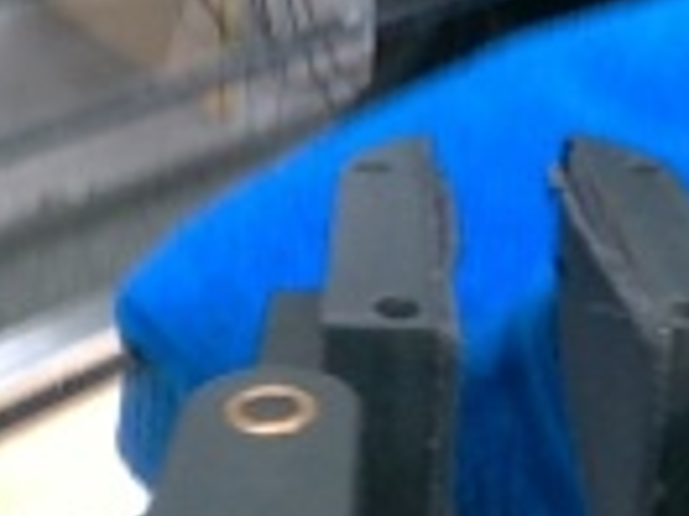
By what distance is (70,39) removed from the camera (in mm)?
2045

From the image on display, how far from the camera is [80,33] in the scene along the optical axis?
81.07 inches

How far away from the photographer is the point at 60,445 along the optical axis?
0.496 meters

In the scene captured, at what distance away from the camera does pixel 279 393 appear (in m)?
0.069

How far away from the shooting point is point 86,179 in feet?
5.586

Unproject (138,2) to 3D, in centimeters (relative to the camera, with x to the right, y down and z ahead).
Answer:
(-34.4, -43.0, 188.1)

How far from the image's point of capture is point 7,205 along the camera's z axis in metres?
1.641

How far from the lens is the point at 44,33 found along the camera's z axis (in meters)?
2.050

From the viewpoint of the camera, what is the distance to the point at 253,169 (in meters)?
1.764

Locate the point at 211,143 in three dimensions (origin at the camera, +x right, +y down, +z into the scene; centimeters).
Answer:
(-21.2, -18.7, 181.7)

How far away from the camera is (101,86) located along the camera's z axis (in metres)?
1.923
